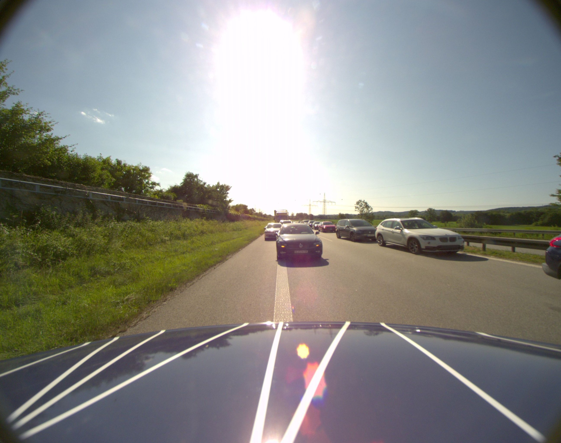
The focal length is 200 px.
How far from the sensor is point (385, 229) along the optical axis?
1060 centimetres

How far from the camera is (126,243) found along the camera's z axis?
7.94m

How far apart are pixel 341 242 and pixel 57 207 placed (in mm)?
14529

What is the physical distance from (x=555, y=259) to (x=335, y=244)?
9.72m

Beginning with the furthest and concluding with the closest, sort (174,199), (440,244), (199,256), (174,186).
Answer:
(174,186)
(174,199)
(199,256)
(440,244)

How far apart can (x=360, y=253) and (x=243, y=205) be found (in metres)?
46.2

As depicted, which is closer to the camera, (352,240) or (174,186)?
(352,240)

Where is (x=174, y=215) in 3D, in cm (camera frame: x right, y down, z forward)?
(-773, -62, 1416)

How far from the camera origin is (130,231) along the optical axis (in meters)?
8.89

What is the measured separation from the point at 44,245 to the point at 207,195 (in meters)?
21.0

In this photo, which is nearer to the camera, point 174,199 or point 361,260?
point 361,260

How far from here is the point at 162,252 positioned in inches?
360

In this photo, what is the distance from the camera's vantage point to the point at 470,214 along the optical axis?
25424mm

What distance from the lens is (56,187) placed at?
22.0 ft

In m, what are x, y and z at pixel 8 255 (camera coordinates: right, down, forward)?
(-6.28, 0.73, 4.53)

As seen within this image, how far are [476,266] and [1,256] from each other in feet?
42.6

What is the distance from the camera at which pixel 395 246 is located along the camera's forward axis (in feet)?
31.2

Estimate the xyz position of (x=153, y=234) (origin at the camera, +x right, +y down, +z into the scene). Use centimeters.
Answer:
(-662, 56, 1017)

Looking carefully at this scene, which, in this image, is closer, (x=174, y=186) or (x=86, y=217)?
(x=86, y=217)

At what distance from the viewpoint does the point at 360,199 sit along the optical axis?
65.1 m

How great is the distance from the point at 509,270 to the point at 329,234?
17397mm

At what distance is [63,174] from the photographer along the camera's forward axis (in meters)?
7.57

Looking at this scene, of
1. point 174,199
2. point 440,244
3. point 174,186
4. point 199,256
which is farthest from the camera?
point 174,186
